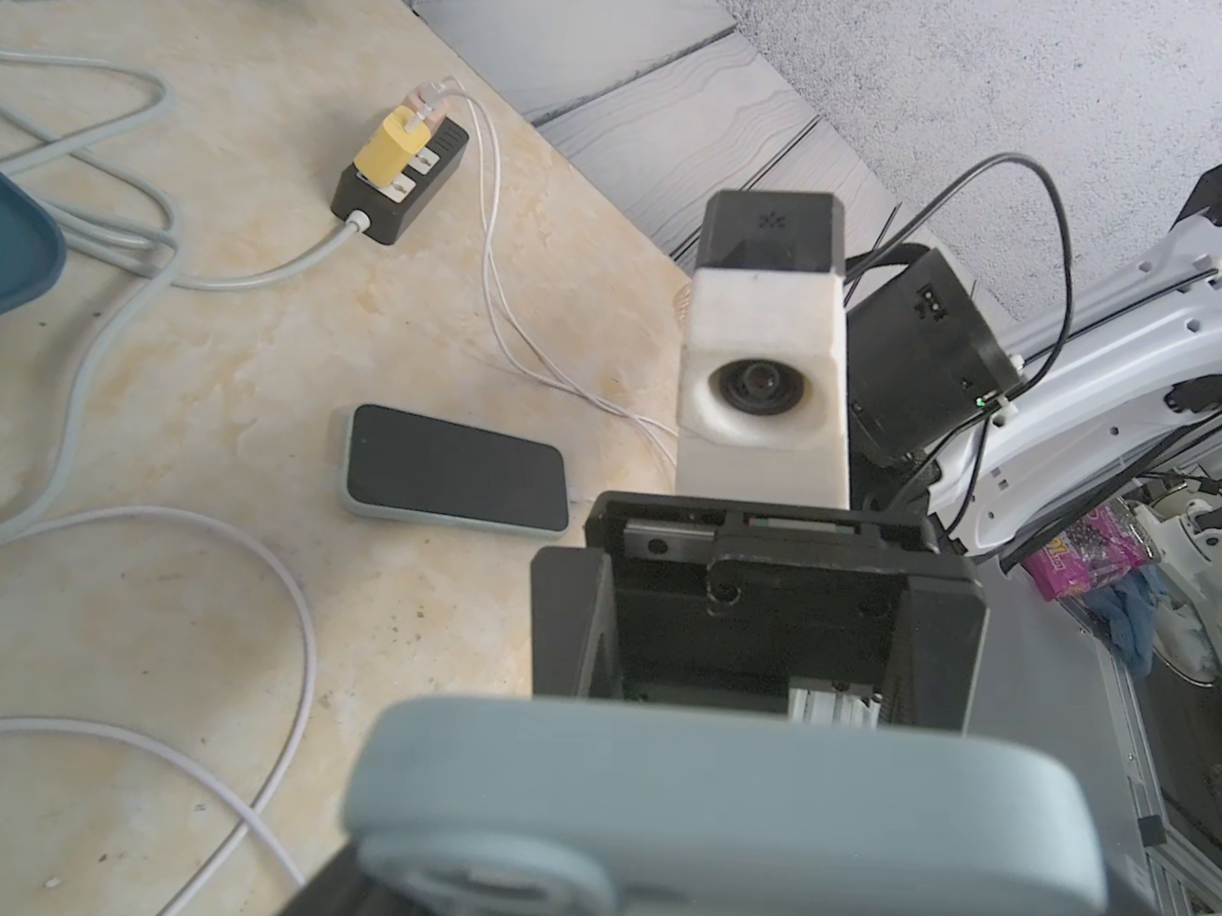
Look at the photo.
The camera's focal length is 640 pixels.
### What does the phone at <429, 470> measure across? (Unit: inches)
The phone at <429, 470>: about 2.6 in.

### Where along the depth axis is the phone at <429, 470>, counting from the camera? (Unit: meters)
It's 0.405 m away.

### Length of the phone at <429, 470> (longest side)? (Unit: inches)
Roughly 5.7 in.

